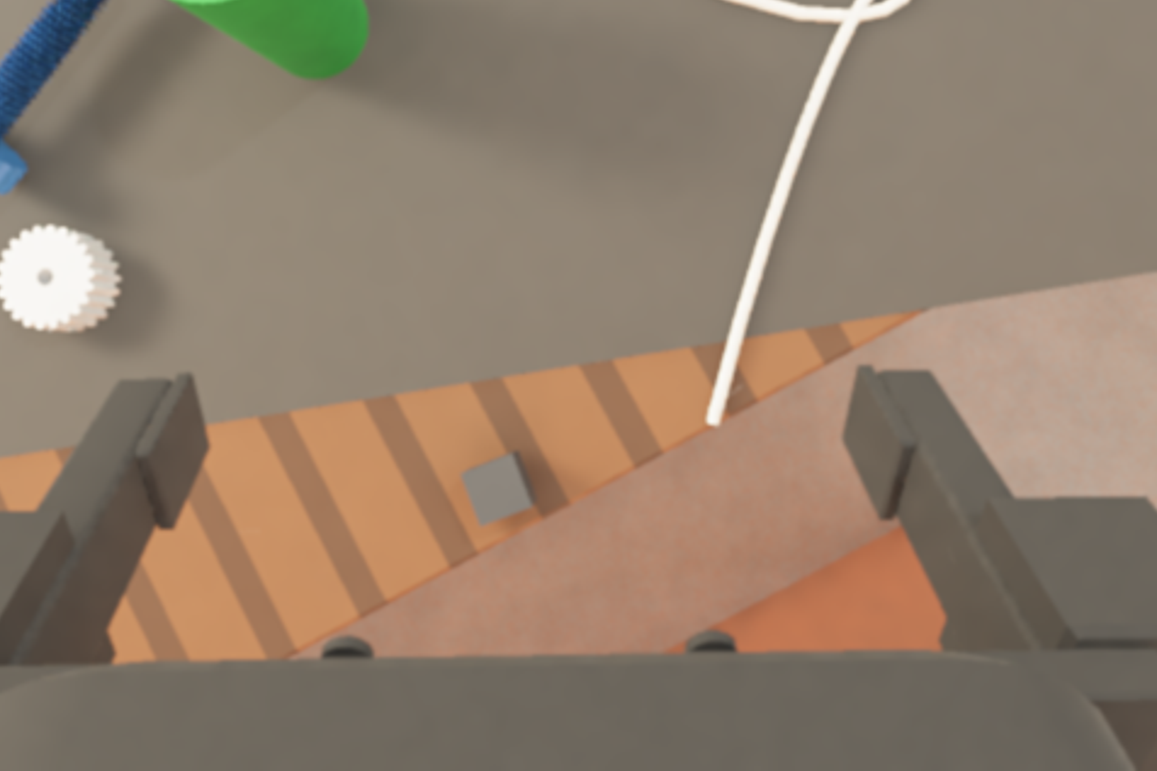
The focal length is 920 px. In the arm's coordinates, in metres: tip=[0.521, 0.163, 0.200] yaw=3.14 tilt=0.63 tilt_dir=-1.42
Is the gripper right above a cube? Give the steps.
Cube: at (499, 487)
Spot straight below the gripper: (590, 392)
Offset right in the image ≈ -0.037 m
Offset up in the image ≈ -0.037 m
Image right, in the arm's axes = (cos(yaw), sin(yaw)) = (cos(3.14), sin(3.14)) = (-1.000, 0.002)
Image up, in the arm's axes = (-sin(yaw), cos(yaw)) = (-0.002, -1.000)
Move = offset right · image right + offset up · image up = -0.037 · (-1.000, 0.002) + (-0.037) · (-0.002, -1.000) = (0.037, 0.037) m
New position = tip + move = (0.521, 0.163) + (0.037, 0.037) = (0.558, 0.200) m
Length of the move = √(0.037² + 0.037²) = 0.052 m
Lined up (within 0.02 m)? 0.052 ≥ 0.02, so no
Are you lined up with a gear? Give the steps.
Gear: at (57, 278)
Spot straight below the gripper: (590, 392)
Offset right in the image ≈ -0.228 m
Offset up in the image ≈ 0.053 m
Image right, in the arm's axes = (cos(yaw), sin(yaw)) = (cos(3.14), sin(3.14)) = (-1.000, 0.002)
Image up, in the arm's axes = (-sin(yaw), cos(yaw)) = (-0.002, -1.000)
Move = offset right · image right + offset up · image up = -0.228 · (-1.000, 0.002) + 0.053 · (-0.002, -1.000) = (0.228, -0.053) m
New position = tip + move = (0.521, 0.163) + (0.228, -0.053) = (0.749, 0.110) m
Length of the move = √(0.228² + (-0.053)²) = 0.234 m
Lined up (within 0.02 m)? 0.234 ≥ 0.02, so no
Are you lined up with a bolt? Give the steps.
Bolt: at (10, 86)
Spot straight below the gripper: (590, 392)
Offset right in the image ≈ -0.244 m
Offset up in the image ≈ 0.135 m
Image right, in the arm's axes = (cos(yaw), sin(yaw)) = (cos(3.14), sin(3.14)) = (-1.000, 0.002)
Image up, in the arm's axes = (-sin(yaw), cos(yaw)) = (-0.002, -1.000)
Move = offset right · image right + offset up · image up = -0.244 · (-1.000, 0.002) + 0.135 · (-0.002, -1.000) = (0.244, -0.135) m
New position = tip + move = (0.521, 0.163) + (0.244, -0.135) = (0.765, 0.028) m
Length of the move = √(0.244² + (-0.135)²) = 0.279 m
Lined up (within 0.02 m)? 0.279 ≥ 0.02, so no
